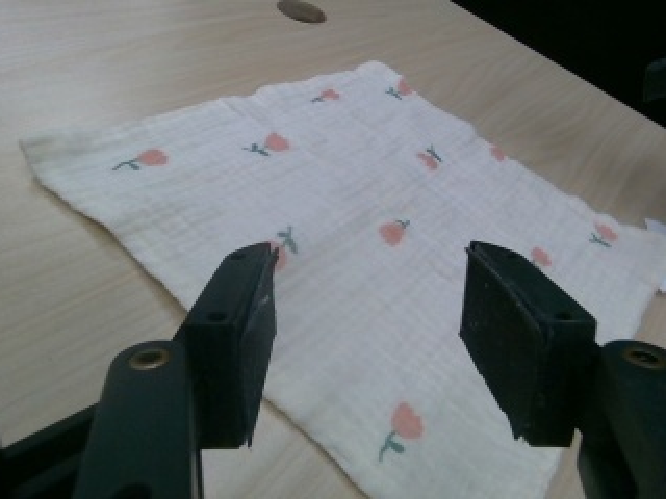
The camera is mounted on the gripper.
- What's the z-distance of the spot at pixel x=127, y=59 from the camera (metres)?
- 0.311 metres.
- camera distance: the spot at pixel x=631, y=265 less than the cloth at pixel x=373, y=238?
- No.
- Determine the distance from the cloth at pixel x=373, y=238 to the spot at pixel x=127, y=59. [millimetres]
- 215 millimetres.
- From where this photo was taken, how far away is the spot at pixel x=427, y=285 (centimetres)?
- 24.7 centimetres.
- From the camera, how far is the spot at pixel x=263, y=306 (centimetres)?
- 8.8 centimetres.
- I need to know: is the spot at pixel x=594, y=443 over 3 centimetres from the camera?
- Yes.
